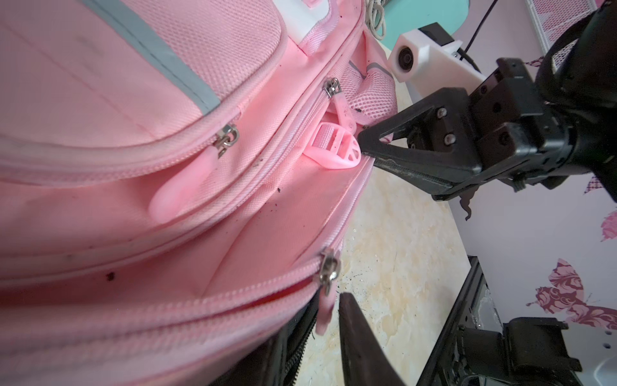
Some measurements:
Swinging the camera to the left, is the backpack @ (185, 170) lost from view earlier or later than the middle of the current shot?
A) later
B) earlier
A
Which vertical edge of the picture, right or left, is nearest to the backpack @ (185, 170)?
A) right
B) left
B
